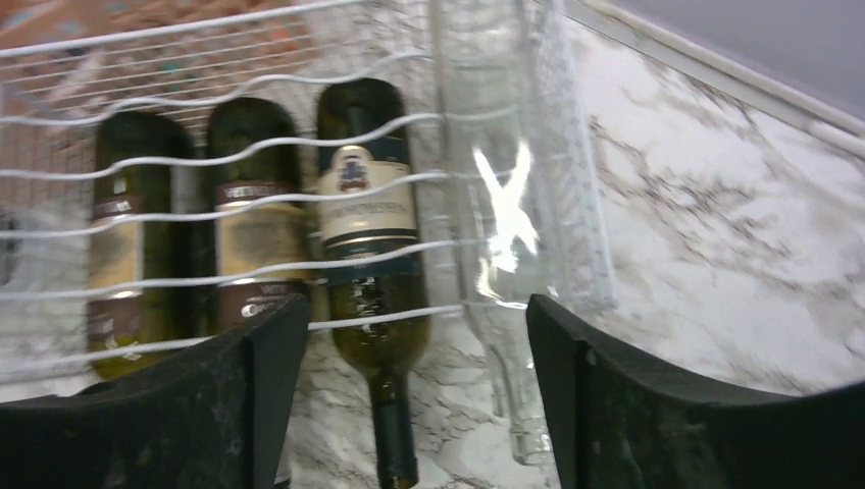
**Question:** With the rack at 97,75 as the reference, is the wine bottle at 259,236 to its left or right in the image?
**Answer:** right

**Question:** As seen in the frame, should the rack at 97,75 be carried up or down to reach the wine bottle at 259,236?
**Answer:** down

